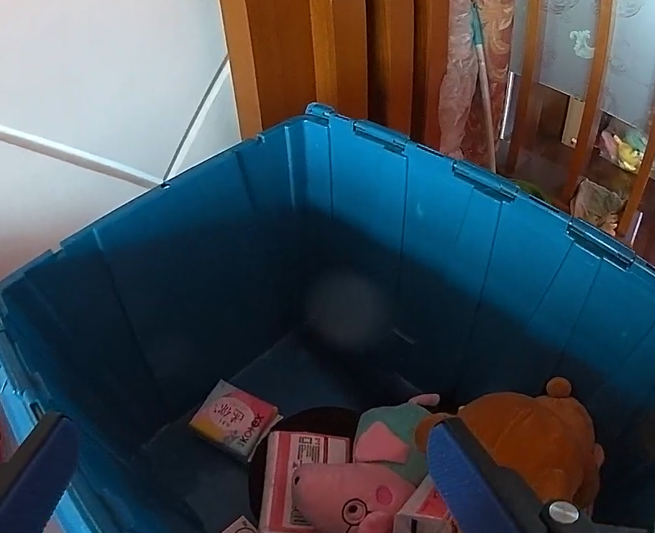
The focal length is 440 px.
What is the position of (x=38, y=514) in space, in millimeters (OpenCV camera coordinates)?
(-64, 57, 73)

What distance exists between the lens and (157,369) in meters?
0.465

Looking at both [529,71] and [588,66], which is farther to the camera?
[529,71]

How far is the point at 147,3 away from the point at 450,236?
1.661 feet

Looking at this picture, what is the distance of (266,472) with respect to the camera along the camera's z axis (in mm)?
415

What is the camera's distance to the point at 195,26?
58.6 centimetres

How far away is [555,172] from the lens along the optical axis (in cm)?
135.0

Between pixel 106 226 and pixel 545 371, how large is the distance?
445 millimetres

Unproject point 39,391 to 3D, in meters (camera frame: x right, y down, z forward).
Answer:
(-0.174, 0.076, 0.221)

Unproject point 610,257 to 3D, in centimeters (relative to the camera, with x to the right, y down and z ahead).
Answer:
(23.9, -1.2, 31.5)

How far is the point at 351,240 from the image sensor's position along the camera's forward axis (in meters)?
0.531

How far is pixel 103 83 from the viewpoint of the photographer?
20.47 inches

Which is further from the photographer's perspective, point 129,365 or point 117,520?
point 129,365

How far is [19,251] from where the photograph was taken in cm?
52.8

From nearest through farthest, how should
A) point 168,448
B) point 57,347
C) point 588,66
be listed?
point 57,347
point 168,448
point 588,66

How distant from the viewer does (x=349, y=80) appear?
2.212ft

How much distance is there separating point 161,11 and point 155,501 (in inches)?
24.34

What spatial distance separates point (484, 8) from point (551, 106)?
231.4cm

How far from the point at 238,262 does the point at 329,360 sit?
19.5 cm

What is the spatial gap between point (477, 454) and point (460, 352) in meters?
0.412

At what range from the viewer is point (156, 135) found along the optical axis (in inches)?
24.81

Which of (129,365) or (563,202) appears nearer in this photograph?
(129,365)

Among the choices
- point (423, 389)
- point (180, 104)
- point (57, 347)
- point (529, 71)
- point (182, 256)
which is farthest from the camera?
point (529, 71)
